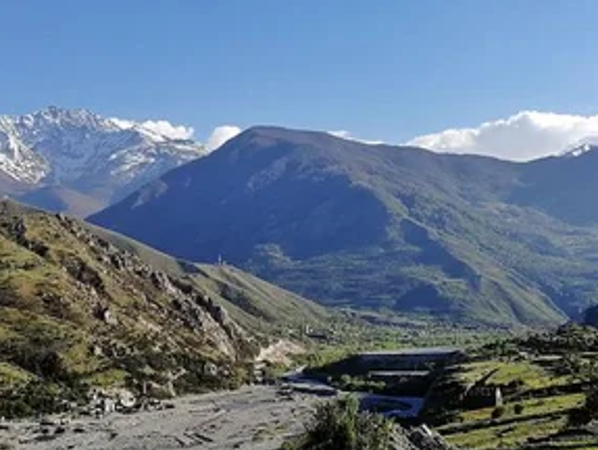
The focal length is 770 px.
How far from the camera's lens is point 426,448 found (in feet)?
165

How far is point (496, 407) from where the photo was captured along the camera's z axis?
79762 mm

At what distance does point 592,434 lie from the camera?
48036 mm

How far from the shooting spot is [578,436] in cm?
4804

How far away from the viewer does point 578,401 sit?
7087 centimetres

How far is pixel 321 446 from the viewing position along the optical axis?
3680cm

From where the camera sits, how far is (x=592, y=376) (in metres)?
60.0

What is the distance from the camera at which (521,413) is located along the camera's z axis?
6991 centimetres

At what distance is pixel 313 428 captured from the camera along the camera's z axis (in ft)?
128
